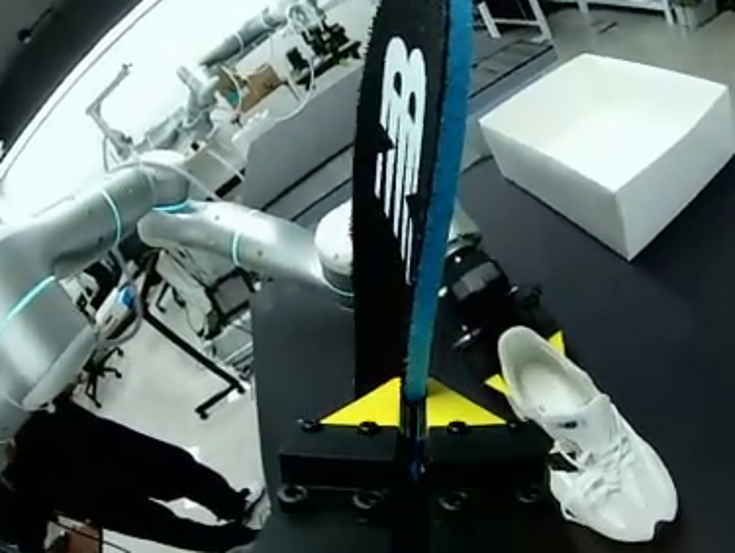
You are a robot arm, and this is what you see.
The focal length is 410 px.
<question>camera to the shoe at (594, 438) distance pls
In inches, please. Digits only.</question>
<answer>12.5</answer>
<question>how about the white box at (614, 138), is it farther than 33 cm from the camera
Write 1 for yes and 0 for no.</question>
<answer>1</answer>
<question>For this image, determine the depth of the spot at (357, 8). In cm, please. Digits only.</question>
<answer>330.6</answer>
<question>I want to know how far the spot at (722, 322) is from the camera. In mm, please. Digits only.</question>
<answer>369</answer>
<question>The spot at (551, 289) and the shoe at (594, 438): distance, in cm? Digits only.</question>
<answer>29.7</answer>
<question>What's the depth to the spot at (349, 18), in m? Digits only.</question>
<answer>3.354</answer>
